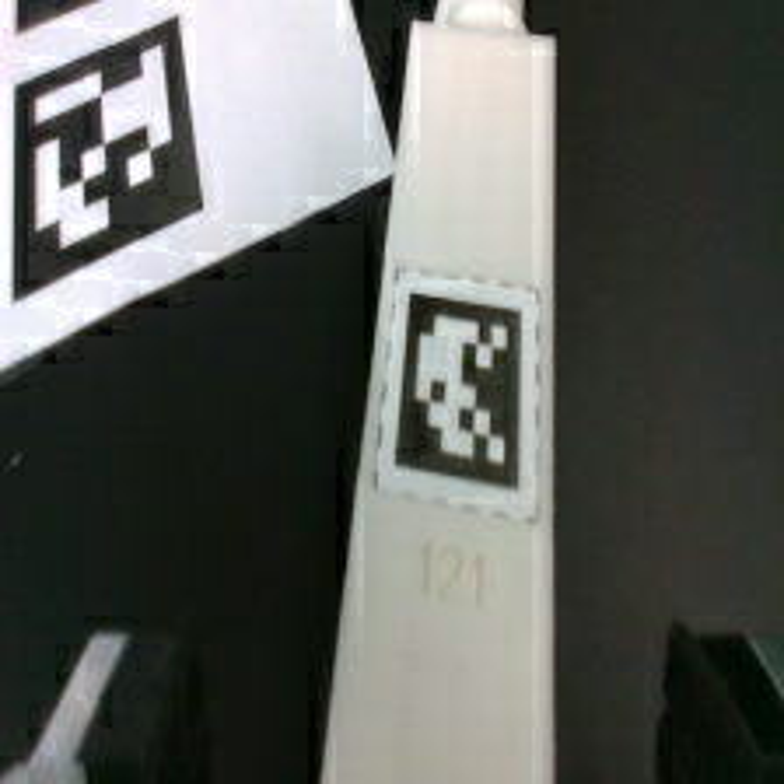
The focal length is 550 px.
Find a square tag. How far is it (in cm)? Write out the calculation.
Location: (460, 411)
Edges: (387, 389), (537, 400)
Size in the image = sqrt((537 - 387)**2 + (400 - 389)**2) = 150 px
Real size ~ 2.5 cm
Distance = focal length * real size / size in the image = 550 * 2.5 / 150 = 9.2 cm
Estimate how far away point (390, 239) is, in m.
0.10
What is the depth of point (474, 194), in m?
0.10
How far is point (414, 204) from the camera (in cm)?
10.4
